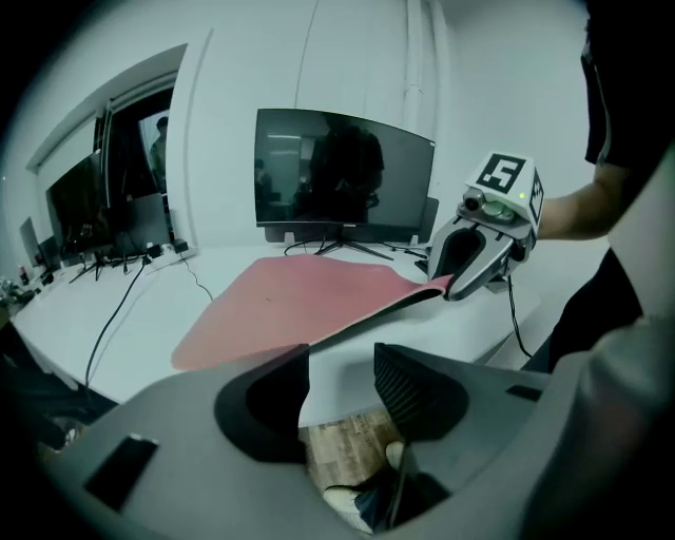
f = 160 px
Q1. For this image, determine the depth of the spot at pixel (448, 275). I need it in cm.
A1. 16.8 centimeters.

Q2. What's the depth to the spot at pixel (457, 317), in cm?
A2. 30.8 centimeters.

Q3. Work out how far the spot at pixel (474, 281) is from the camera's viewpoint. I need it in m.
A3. 0.140 meters.

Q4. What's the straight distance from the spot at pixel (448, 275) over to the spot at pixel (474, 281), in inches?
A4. 1.2 inches.

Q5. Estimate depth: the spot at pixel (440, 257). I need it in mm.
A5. 187 millimeters.

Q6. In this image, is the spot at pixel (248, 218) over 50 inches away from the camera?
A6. Nope.

